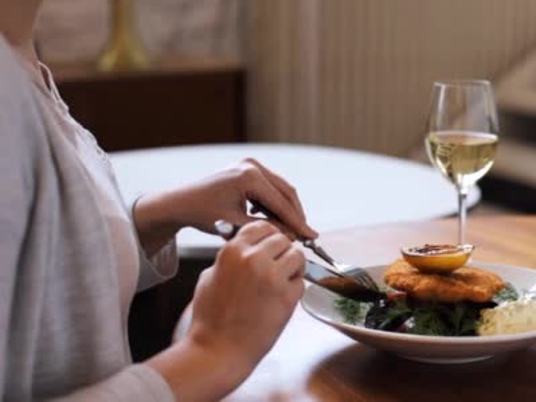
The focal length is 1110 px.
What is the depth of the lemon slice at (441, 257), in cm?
100.0
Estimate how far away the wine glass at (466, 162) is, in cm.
126.0
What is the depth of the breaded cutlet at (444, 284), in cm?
98.0
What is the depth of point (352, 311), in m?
1.03
